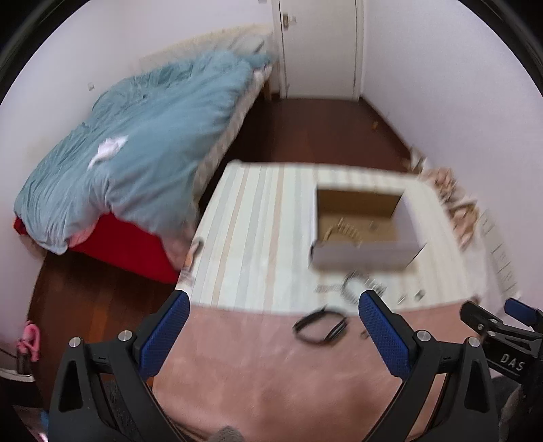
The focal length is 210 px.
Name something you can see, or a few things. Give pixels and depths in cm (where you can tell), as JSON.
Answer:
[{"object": "black bracelet", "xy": [320, 326]}, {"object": "dark wood floor", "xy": [319, 128], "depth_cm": 152.1}, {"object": "white door", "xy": [319, 48]}, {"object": "bed", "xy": [142, 142], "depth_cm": 37.7}, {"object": "open cardboard box", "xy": [364, 253], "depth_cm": 28.4}]

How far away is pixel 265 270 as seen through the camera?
344 mm

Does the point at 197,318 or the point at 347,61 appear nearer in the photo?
the point at 197,318

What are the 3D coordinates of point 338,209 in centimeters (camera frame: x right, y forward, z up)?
(12.6, 38.4, 4.1)

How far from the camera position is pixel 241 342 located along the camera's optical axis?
0.274 metres

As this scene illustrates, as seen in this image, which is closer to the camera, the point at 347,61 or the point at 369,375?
the point at 369,375

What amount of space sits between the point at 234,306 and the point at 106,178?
36.4cm

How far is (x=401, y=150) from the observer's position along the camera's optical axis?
1290 mm

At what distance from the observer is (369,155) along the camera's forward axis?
1.274 metres

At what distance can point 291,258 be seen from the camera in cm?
35.4

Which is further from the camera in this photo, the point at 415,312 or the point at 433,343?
the point at 415,312

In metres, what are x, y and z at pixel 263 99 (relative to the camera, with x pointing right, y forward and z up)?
(-0.112, 2.046, 1.497)

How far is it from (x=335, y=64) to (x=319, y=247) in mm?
2367

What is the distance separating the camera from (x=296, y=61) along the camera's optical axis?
1.679 m

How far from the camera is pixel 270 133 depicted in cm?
151.5

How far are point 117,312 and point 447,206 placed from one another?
61.13 inches

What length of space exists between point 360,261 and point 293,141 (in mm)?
1310

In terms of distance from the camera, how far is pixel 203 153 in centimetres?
51.5
